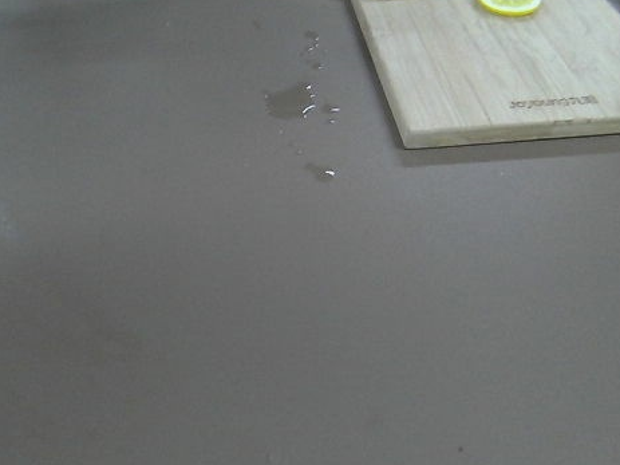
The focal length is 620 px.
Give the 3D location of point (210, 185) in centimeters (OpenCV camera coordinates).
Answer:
(-7.0, -3.3, 43.8)

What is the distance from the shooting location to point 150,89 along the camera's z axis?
20.55 inches

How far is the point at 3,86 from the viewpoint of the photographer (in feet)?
1.710

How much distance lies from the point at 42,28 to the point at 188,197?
288mm

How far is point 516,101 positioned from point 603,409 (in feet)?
0.835

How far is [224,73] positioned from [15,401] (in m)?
0.328

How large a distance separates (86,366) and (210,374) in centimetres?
6.8

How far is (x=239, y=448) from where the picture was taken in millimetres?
300

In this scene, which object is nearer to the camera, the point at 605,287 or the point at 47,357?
the point at 47,357

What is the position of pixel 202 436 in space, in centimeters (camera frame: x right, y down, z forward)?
(-5.4, 10.2, 30.5)

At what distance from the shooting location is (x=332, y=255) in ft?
1.290

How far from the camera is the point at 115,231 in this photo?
0.404 meters

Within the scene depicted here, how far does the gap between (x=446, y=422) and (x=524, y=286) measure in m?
0.110

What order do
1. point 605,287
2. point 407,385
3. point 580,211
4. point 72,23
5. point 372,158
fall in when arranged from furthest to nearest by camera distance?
point 72,23, point 372,158, point 580,211, point 605,287, point 407,385

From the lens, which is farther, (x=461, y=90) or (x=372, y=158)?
(x=461, y=90)

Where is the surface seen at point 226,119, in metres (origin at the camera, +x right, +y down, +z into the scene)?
(-0.066, -0.089, 0.493)

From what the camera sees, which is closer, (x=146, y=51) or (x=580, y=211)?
(x=580, y=211)

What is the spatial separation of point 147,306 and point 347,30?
1.169 ft

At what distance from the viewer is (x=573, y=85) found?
1.648 feet

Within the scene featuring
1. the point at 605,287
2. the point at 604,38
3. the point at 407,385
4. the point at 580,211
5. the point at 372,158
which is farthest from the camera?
the point at 604,38

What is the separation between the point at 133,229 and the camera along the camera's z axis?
0.405m

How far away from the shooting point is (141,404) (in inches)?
12.45

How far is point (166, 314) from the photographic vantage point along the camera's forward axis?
0.357 metres
